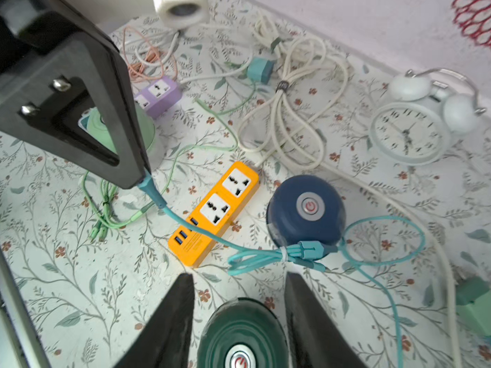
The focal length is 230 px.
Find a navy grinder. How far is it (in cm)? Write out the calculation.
Location: (305, 209)
Edge pixels: (267, 211), (344, 209)
Span in the image = sqrt((344 - 267)**2 + (211 - 209)**2) = 77 px
Actual span ~ 8.3 cm
Depth = focal length * actual span / span in the image = 230 * 8.3 / 77 = 24.8 cm
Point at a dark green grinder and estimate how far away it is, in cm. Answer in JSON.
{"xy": [242, 334], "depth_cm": 21.0}
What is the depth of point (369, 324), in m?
0.296
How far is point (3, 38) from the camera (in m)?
0.102
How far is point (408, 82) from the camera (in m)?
0.307
